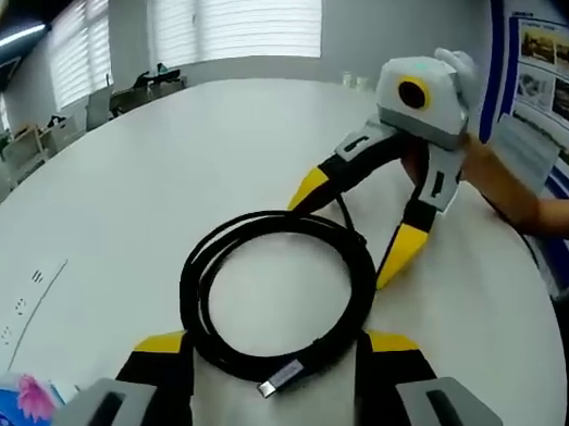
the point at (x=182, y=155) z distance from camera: 0.34 m
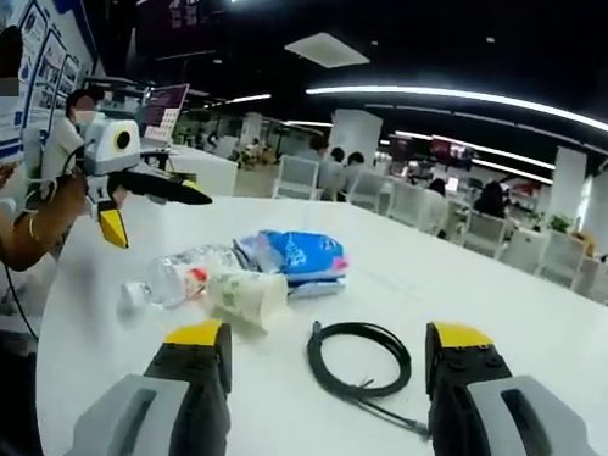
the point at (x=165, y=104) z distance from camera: 0.83 m
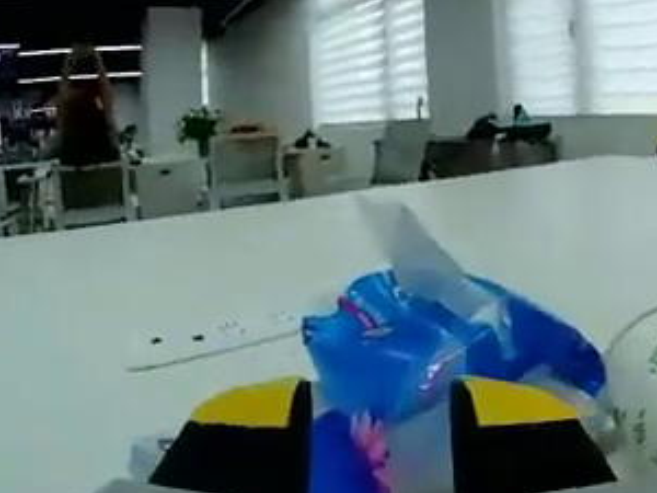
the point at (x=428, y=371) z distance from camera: 0.16 m
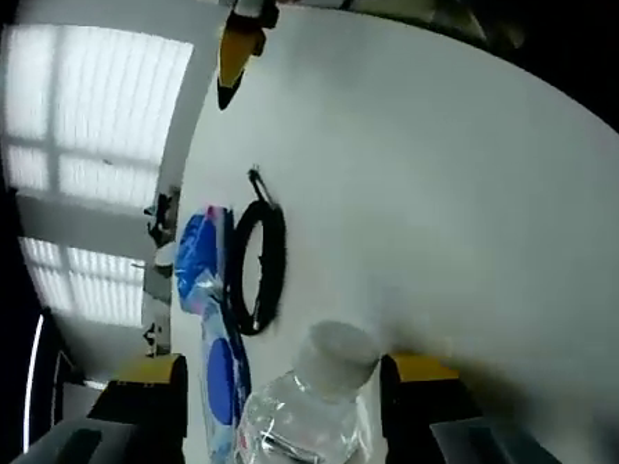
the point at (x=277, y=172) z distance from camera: 0.30 m
